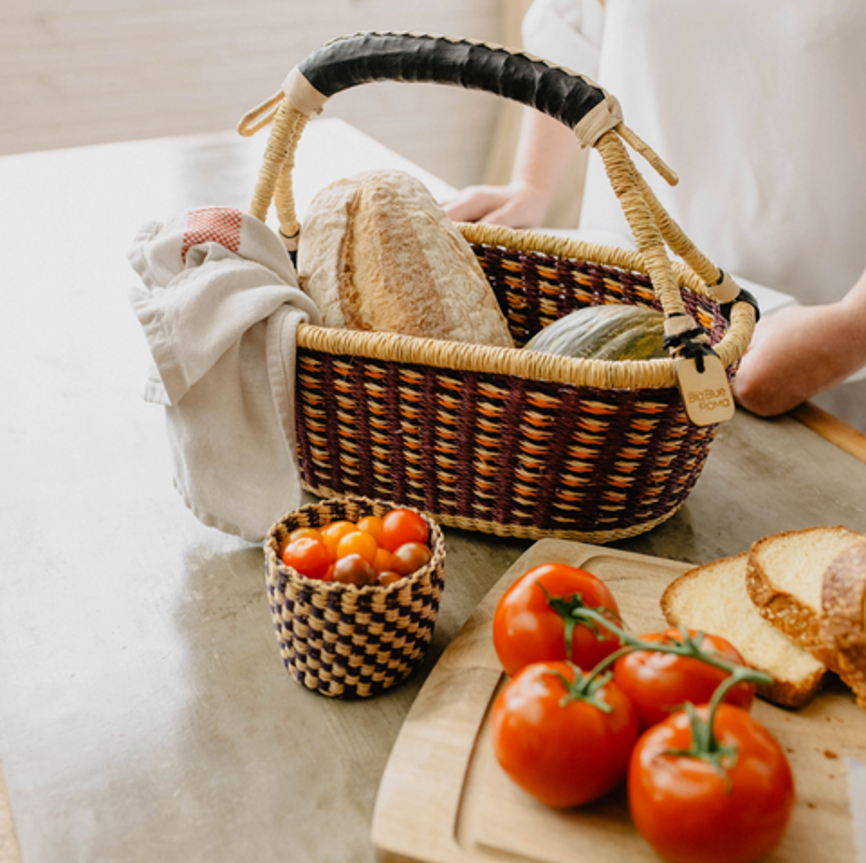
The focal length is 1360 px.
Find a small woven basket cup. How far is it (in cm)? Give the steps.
Location: (350, 614)
Edge pixels: (296, 511), (392, 685)
Span in the image = sqrt((392 - 296)^2 + (685 - 511)^2) = 199 px
Physical span: about 12.0 cm
Depth = focal length * physical span / span in the image = 1360 * 12.0 / 199 = 82.0 cm
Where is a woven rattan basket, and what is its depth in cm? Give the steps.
Location: (489, 394)
Edge pixels: (367, 33), (605, 538)
Span in the image = sqrt((605 - 367)^2 + (538 - 33)^2) = 558 px
Physical span: about 38.7 cm
Depth = focal length * physical span / span in the image = 1360 * 38.7 / 558 = 94.3 cm
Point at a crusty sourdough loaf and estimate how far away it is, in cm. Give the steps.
Location: (394, 264)
Edge pixels: (309, 210), (513, 342)
Span in the image = sqrt((513 - 309)^2 + (342 - 210)^2) = 243 px
Physical span: about 19.0 cm
Depth = focal length * physical span / span in the image = 1360 * 19.0 / 243 = 106.3 cm
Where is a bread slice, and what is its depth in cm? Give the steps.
Location: (742, 629)
Edge pixels: (682, 575), (814, 694)
Span in the image = sqrt((814 - 682)^2 + (694 - 575)^2) = 178 px
Physical span: about 11.4 cm
Depth = focal length * physical span / span in the image = 1360 * 11.4 / 178 = 87.1 cm
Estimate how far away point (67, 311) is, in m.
1.329
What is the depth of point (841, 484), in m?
1.056
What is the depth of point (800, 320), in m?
1.149
